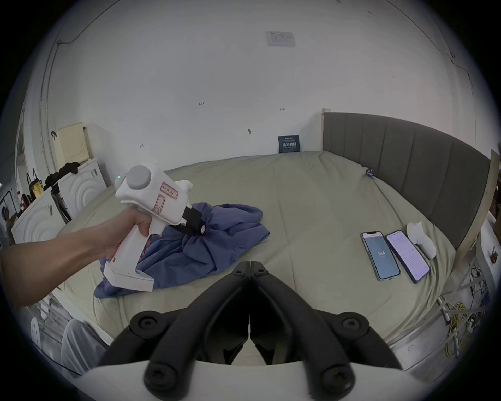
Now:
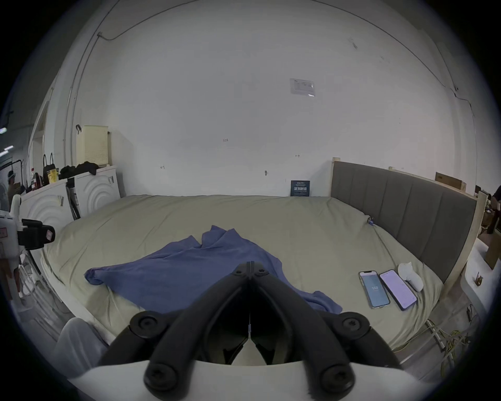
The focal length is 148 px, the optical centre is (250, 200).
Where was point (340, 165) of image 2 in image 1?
[331, 116]
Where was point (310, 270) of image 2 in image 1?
[302, 234]
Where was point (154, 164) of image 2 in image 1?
[133, 145]
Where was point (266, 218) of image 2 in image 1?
[250, 178]
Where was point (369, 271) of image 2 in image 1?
[373, 231]
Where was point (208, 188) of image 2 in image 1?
[190, 157]
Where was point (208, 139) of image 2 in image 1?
[183, 106]
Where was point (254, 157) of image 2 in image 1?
[235, 116]
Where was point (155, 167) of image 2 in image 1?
[135, 148]
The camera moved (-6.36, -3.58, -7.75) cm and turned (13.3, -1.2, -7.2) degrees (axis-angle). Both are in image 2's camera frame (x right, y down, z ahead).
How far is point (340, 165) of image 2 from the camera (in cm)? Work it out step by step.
In image 1: (331, 116)
Lens distortion: too large to triangulate
Depth by eye: about 99.8 cm
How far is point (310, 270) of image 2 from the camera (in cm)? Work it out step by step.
In image 1: (302, 234)
Lens distortion: too large to triangulate
Depth by eye: about 40.5 cm
